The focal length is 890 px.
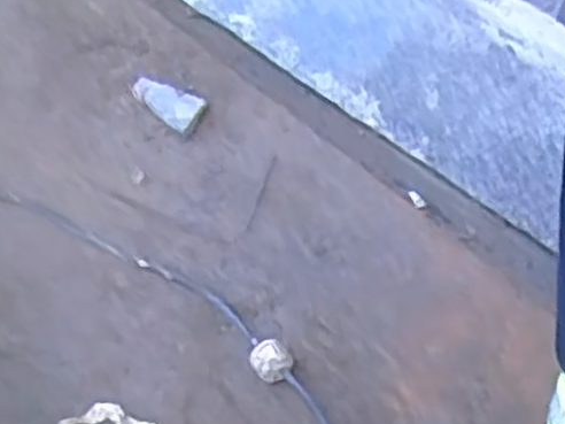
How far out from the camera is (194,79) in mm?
1106

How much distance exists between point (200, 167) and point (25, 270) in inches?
8.82

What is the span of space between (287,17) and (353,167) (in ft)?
0.675

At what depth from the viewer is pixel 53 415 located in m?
0.829

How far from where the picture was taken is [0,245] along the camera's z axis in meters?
0.940

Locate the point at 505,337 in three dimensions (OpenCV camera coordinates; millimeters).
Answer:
(222, 125, 880)

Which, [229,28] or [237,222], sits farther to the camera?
[229,28]

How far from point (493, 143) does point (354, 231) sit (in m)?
0.178

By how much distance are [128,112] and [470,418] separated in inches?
20.37

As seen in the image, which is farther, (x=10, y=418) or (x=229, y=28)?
(x=229, y=28)

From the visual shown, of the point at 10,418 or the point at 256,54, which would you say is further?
the point at 256,54

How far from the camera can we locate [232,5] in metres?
1.124

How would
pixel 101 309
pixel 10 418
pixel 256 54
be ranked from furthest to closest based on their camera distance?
1. pixel 256 54
2. pixel 101 309
3. pixel 10 418

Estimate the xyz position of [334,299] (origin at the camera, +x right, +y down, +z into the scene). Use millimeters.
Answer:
(54, 91, 927)

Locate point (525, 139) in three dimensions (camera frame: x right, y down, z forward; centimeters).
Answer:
(25.9, -7.6, 95.9)

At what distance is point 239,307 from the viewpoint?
35.88 inches

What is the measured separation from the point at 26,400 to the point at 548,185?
1.875 ft

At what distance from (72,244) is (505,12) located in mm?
532

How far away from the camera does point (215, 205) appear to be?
3.210 ft

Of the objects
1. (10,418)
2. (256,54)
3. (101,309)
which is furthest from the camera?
(256,54)

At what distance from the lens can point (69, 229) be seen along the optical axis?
959mm

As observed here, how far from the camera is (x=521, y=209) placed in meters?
0.964

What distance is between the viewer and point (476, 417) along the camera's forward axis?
0.855 m
